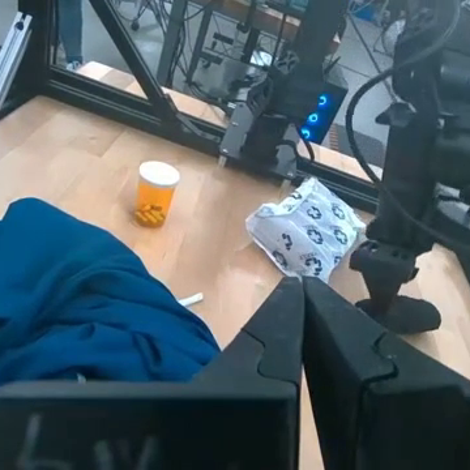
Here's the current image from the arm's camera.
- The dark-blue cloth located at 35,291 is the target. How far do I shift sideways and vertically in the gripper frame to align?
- 6.2 inches to the left, then 3.2 inches down
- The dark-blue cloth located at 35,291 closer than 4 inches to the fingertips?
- No
